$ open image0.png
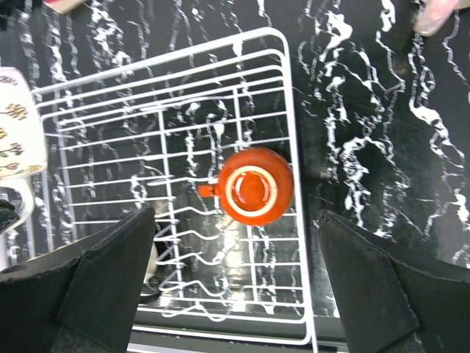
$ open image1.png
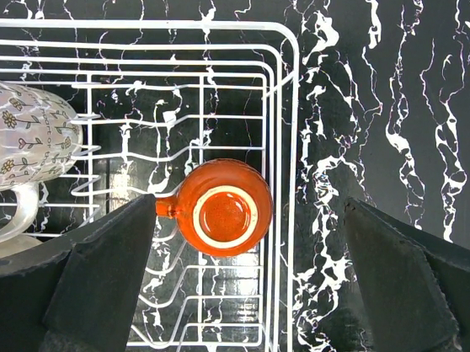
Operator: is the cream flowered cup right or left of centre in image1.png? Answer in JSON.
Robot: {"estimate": "left"}
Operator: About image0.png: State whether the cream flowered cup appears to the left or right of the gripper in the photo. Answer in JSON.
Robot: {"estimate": "left"}
